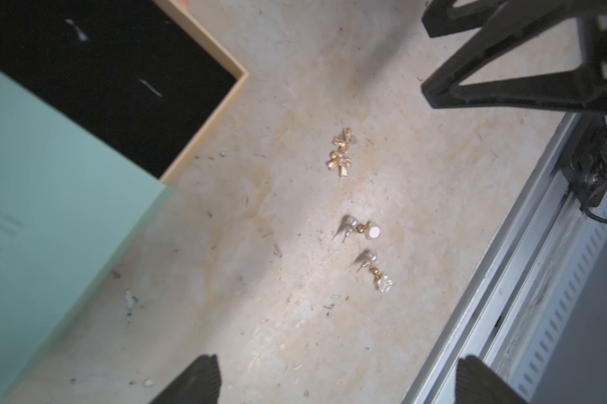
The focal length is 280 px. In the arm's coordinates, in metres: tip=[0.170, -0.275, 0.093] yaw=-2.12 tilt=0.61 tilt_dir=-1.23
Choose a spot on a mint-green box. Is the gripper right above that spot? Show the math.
Mint-green box: pixel (3, 199)
Spot straight below the gripper: (275, 294)
Offset right in the image ≈ -0.100 m
Offset up in the image ≈ 0.054 m
Image right, in the arm's axes = (cos(yaw), sin(yaw)) = (cos(-2.12), sin(-2.12)) = (-0.522, -0.853)
Image up, in the arm's axes = (-sin(yaw), cos(yaw)) = (0.853, -0.522)
Move = offset right × image right + offset up × image up = -0.100 × (-0.522, -0.853) + 0.054 × (0.853, -0.522) = (0.098, 0.057) m
Goal = tip + move = (0.170, -0.275) + (0.098, 0.057) = (0.268, -0.218) m
Length of the move = √(0.098² + 0.057²) = 0.113 m
Lined up (within 0.02 m)? 0.113 ≥ 0.02, so no
